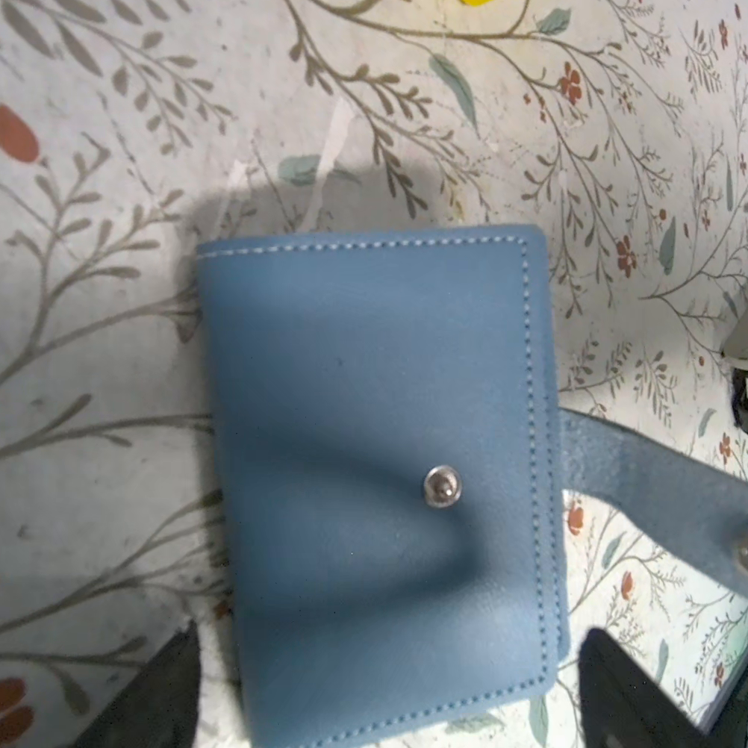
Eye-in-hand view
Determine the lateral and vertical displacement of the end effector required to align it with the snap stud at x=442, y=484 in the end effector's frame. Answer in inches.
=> 0.4 inches to the right, 0.9 inches up
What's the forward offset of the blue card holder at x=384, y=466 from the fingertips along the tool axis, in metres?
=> ~0.018 metres
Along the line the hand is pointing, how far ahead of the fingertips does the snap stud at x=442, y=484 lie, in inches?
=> ~0.7 inches
